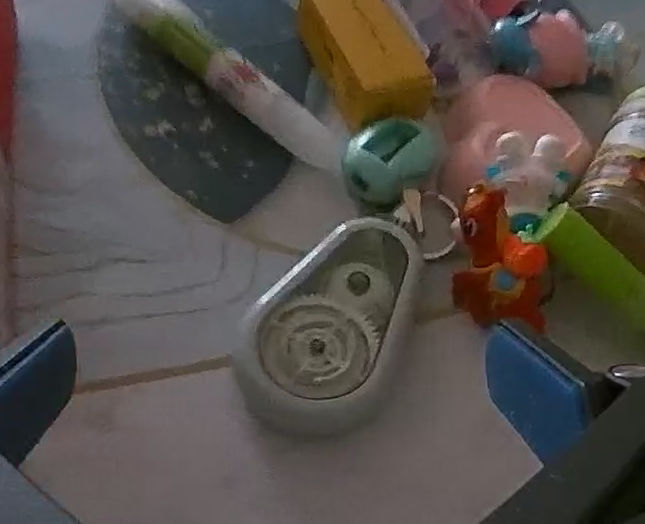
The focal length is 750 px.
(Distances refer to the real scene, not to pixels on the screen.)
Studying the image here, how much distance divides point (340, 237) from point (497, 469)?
93 millimetres

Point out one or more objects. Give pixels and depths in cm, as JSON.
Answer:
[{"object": "yellow box", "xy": [366, 50], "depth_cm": 28.5}, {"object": "white pen", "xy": [221, 65], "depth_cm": 28.8}, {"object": "grey tape dispenser", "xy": [336, 335], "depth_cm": 24.3}, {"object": "green tube", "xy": [631, 290], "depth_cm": 24.1}, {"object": "orange toy horse", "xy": [501, 265], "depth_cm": 24.8}]

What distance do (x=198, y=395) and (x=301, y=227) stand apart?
0.239ft

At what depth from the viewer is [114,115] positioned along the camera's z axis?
0.289 meters

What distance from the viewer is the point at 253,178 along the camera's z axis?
282 mm

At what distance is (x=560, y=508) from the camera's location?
0.071m

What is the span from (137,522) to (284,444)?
51 millimetres

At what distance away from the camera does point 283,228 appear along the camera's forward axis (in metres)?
0.272

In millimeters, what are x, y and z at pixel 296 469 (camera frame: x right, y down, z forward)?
(-8, 64, 228)

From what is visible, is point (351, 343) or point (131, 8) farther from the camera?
point (131, 8)

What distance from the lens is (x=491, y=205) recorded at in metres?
0.251

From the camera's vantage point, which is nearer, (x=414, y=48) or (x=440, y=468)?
(x=440, y=468)

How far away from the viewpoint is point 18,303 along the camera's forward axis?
0.805ft

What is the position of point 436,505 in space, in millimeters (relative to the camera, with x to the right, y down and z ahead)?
(35, 76, 224)

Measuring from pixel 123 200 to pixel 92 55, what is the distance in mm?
79

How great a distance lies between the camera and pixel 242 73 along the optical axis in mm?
286

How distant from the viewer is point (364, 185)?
269 mm
